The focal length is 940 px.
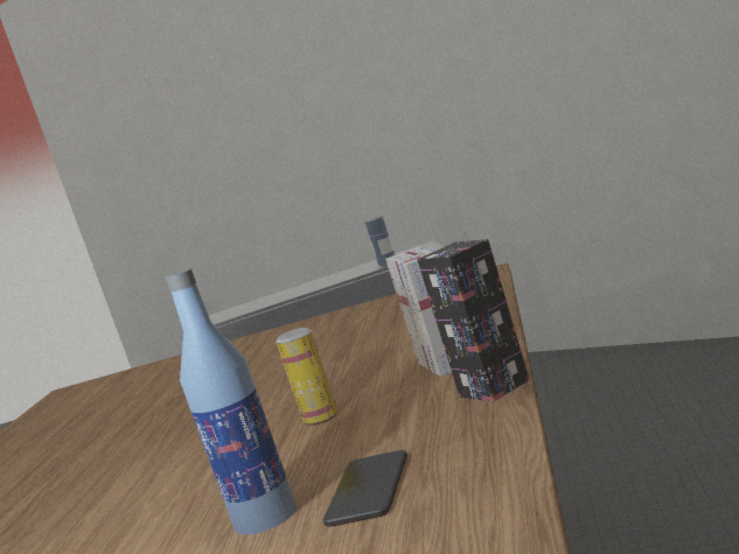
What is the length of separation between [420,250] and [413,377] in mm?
193

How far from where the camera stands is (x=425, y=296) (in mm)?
1368

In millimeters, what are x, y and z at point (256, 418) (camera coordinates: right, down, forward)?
(-125, 157, 1041)

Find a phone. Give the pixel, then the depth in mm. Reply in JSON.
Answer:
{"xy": [365, 489], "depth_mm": 1053}

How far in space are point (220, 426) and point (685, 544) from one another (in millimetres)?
1743

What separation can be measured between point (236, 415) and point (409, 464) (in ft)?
0.72

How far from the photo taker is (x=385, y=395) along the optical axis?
1381mm

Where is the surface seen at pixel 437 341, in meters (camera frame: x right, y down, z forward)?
(0.099, 0.094, 1.380)

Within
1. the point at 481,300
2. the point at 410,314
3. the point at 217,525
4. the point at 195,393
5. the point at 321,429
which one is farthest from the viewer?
the point at 410,314

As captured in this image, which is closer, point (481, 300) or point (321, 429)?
point (481, 300)

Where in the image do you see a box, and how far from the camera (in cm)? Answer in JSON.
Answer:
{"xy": [474, 320], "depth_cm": 120.5}

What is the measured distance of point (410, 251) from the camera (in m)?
1.45

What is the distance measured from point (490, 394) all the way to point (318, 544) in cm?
34.6

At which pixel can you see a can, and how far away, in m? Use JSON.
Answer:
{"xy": [306, 376], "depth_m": 1.332}

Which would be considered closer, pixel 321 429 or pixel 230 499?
pixel 230 499

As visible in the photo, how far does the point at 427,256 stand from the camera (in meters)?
1.24

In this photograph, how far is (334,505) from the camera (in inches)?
40.79

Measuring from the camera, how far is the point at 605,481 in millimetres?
2842

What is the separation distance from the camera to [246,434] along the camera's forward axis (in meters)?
1.03

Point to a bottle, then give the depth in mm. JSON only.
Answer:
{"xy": [229, 418], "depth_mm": 1023}

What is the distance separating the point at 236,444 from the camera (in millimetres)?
1028
